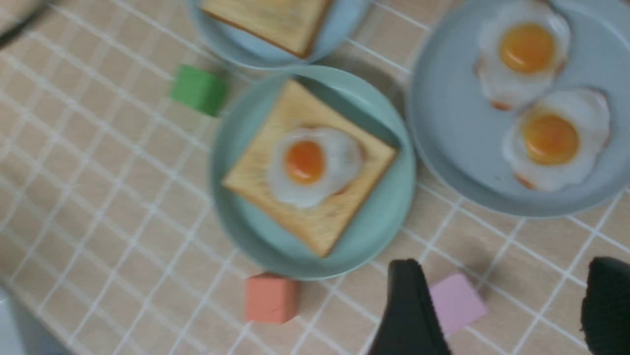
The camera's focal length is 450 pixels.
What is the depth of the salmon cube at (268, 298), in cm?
40.0
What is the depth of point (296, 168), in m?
0.387
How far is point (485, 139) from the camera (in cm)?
37.3
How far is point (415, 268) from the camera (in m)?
0.105
